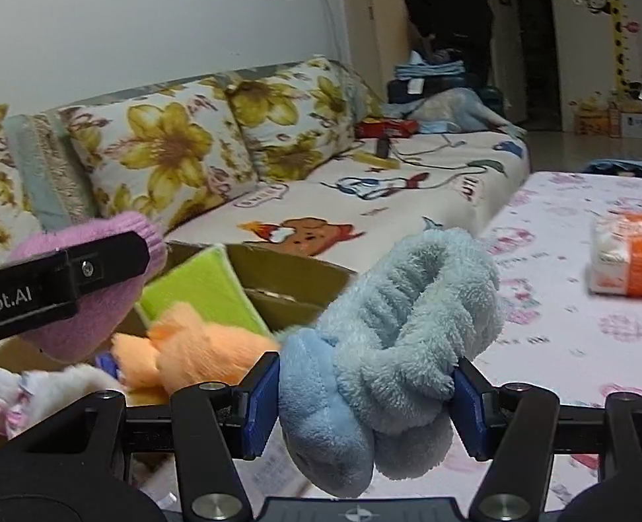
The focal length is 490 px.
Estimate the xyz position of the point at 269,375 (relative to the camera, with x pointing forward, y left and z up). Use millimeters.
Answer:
(120, 13, -28)

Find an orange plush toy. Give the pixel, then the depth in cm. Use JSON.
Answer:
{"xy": [193, 349], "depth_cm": 25.3}

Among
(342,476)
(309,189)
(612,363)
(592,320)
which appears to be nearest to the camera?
(342,476)

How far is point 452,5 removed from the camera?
2.135 metres

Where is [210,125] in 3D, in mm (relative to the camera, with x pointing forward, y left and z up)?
(1202, 285, 341)

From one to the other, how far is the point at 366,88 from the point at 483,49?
763 mm

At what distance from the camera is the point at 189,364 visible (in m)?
0.250

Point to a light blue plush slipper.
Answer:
(398, 330)

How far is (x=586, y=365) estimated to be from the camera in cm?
36.5

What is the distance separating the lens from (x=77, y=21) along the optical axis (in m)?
1.118

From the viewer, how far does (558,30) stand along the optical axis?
11.037ft

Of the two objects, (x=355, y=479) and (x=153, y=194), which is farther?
(x=153, y=194)

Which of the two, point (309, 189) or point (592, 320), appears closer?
point (592, 320)

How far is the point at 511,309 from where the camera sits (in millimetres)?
473

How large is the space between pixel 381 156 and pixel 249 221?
584 millimetres

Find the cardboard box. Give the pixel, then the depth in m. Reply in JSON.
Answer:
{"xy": [286, 283], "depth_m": 0.387}

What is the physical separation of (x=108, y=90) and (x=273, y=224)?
0.650 metres

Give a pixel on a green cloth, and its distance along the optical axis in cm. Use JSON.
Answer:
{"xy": [200, 283], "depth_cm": 38.8}

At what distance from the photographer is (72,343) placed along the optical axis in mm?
166

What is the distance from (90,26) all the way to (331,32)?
126.1 centimetres

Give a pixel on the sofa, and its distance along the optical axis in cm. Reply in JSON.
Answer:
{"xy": [325, 197], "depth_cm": 128.1}

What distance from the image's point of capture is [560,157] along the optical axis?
115.90 inches
